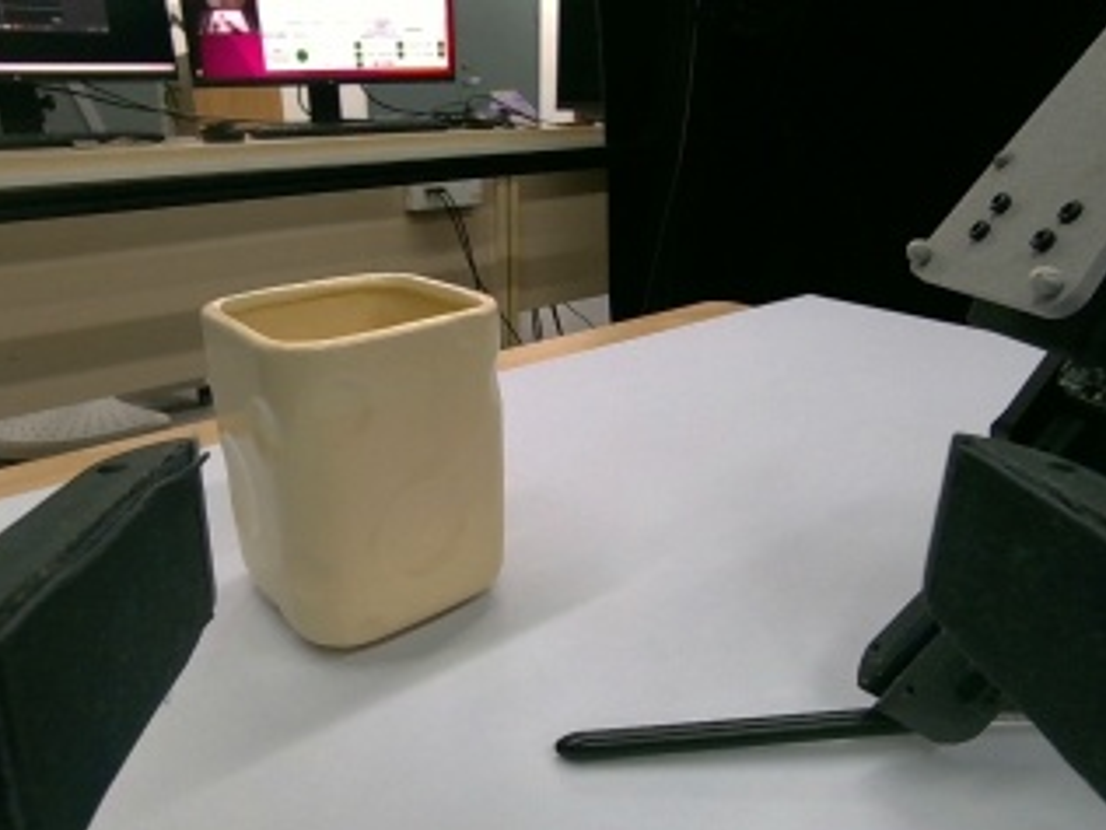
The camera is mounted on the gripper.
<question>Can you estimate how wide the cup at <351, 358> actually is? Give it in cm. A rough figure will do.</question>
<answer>Approximately 10 centimetres.</answer>
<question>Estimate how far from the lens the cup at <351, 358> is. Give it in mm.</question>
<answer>Maybe 217 millimetres.</answer>
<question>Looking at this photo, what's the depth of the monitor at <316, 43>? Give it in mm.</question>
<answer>1733 millimetres or so.</answer>
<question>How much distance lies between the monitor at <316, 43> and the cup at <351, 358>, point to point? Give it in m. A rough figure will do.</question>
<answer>Around 1.77 metres, point to point.</answer>
